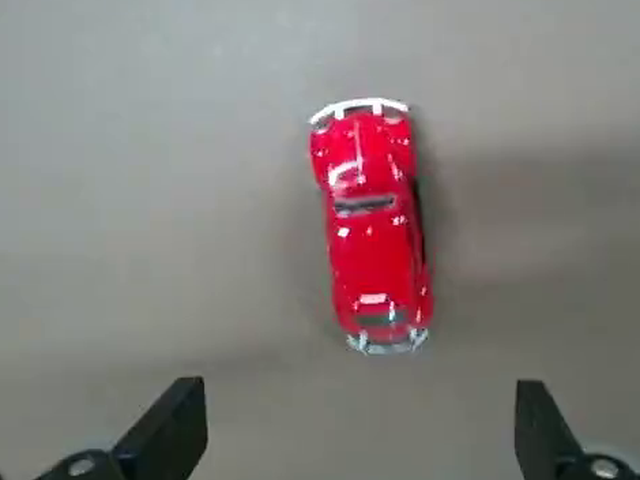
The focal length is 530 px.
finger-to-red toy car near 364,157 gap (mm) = 92
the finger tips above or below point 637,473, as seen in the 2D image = above
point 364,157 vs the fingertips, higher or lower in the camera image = higher
